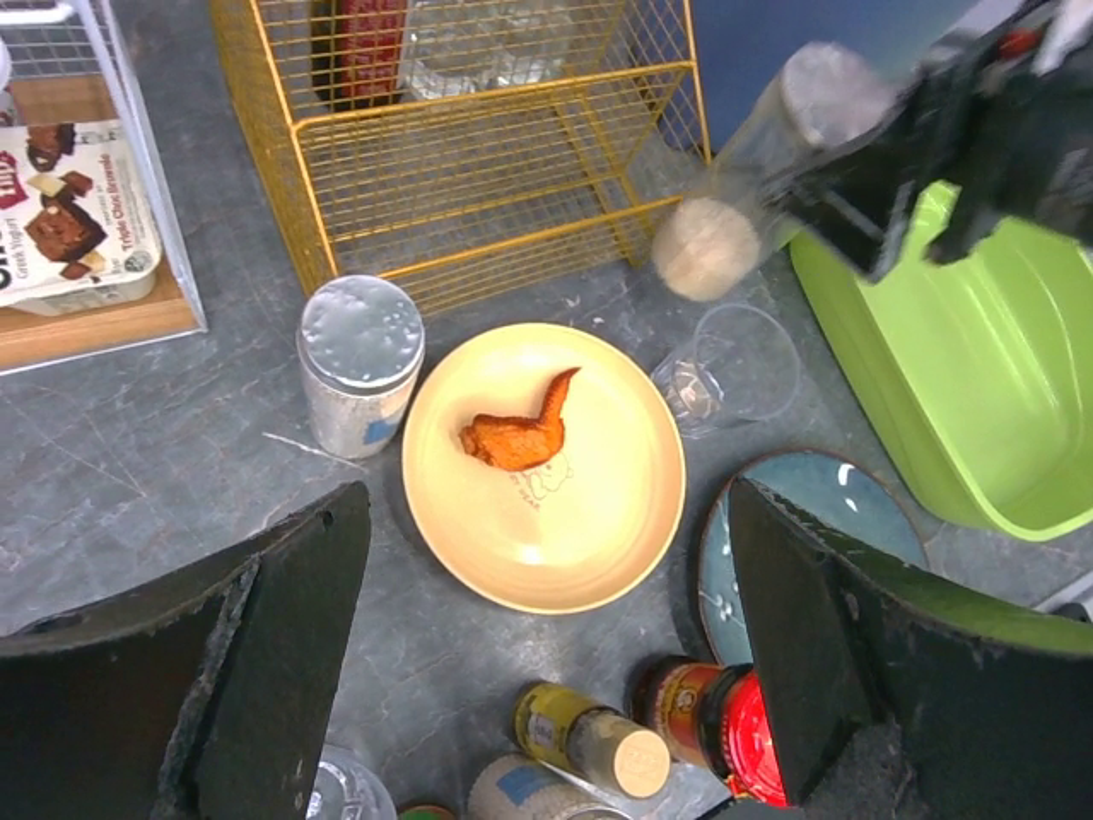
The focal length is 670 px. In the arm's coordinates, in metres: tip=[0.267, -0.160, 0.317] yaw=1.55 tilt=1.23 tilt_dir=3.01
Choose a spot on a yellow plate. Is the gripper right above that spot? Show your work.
Yellow plate: pixel (543, 467)
Going straight down, the gripper lands at: (408, 598)
Offset right in the image ≈ 0.087 m
Offset up in the image ≈ 0.090 m
Image right, in the arm's axes = (cos(yaw), sin(yaw)) = (cos(1.55), sin(1.55)) = (0.021, 1.000)
Image up, in the arm's axes = (-sin(yaw), cos(yaw)) = (-1.000, 0.021)
Move = offset right · image right + offset up · image up = 0.087 · (0.021, 1.000) + 0.090 · (-1.000, 0.021) = (-0.088, 0.089) m
Target = tip + move = (0.267, -0.160) + (-0.088, 0.089) = (0.179, -0.071) m
Length of the move = √((-0.088)² + 0.089²) = 0.125 m
Lined up (within 0.02 m)? 0.125 ≥ 0.02, so no
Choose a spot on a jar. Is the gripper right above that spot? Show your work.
Jar: pixel (752, 190)
Going straight down, the gripper lands at: (408, 598)
Offset right in the image ≈ 0.139 m
Offset up in the image ≈ 0.188 m
Image right, in the arm's axes = (cos(yaw), sin(yaw)) = (cos(1.55), sin(1.55)) = (0.021, 1.000)
Image up, in the arm's axes = (-sin(yaw), cos(yaw)) = (-1.000, 0.021)
Move = offset right · image right + offset up · image up = 0.139 · (0.021, 1.000) + 0.188 · (-1.000, 0.021) = (-0.185, 0.143) m
Target = tip + move = (0.267, -0.160) + (-0.185, 0.143) = (0.082, -0.017) m
Length of the move = √((-0.185)² + 0.143²) = 0.234 m
Lined up (within 0.02 m)? 0.234 ≥ 0.02, so no
